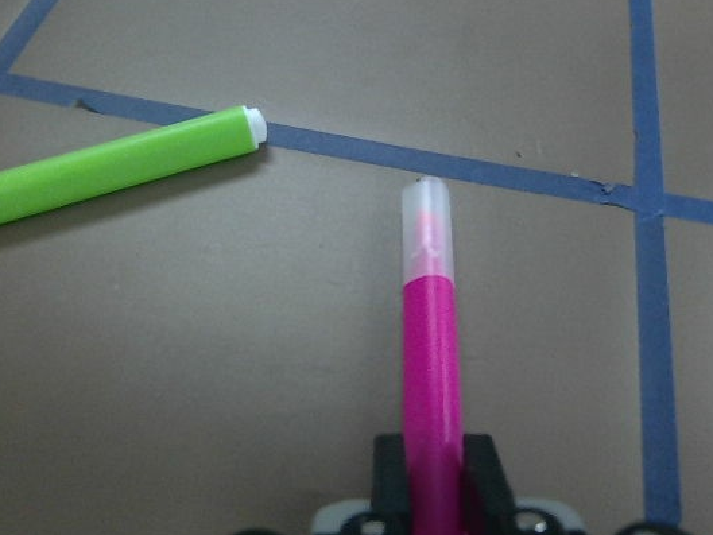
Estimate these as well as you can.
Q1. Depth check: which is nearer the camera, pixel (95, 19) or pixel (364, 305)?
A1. pixel (364, 305)

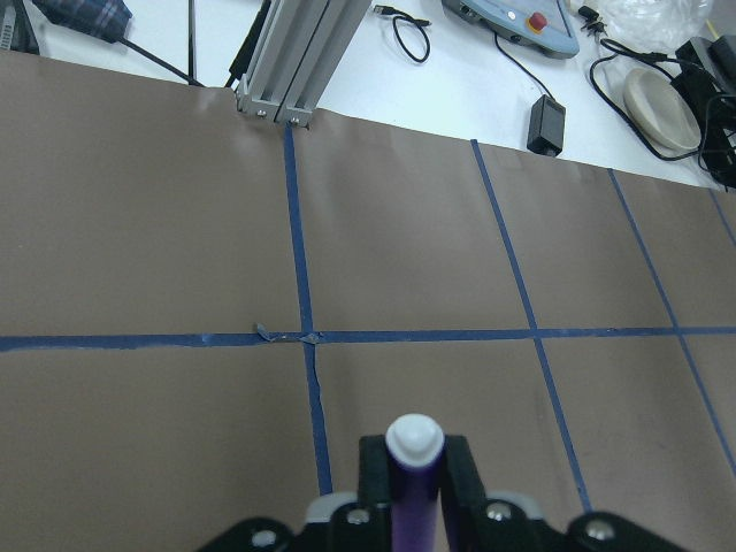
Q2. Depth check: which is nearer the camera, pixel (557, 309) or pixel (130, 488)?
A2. pixel (130, 488)

